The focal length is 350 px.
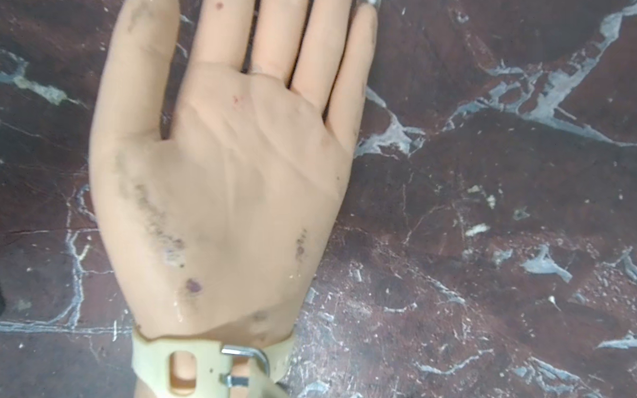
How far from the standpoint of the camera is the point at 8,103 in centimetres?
15.5

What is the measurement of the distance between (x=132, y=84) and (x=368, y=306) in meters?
0.125

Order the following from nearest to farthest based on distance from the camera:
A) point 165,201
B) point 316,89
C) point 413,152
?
point 165,201
point 316,89
point 413,152

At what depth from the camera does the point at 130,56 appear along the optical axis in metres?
0.110

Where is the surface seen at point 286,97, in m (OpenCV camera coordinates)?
(-0.012, -0.034, 0.133)

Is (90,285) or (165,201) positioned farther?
(90,285)

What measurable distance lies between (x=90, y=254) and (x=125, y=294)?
0.190ft

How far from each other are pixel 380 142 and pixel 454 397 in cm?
12.3

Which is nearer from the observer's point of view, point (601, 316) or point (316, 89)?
point (316, 89)

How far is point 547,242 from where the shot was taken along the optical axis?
0.165 meters

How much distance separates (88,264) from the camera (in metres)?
0.161

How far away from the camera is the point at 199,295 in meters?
0.115

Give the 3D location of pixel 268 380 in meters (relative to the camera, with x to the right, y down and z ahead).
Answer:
(-0.017, 0.058, 0.120)

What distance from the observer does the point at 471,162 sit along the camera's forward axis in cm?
16.1

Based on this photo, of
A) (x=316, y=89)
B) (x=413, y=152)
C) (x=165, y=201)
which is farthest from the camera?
(x=413, y=152)

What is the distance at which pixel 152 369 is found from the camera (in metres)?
0.116

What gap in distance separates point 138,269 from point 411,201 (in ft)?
0.368

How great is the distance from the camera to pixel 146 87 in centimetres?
11.2

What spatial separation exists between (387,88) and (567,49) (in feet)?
0.273

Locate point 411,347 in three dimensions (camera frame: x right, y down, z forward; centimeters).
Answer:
(4.5, 6.7, 16.7)

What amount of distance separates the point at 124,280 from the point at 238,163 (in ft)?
0.165

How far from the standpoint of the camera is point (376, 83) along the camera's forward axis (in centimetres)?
15.8

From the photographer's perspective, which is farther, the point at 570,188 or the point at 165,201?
the point at 570,188
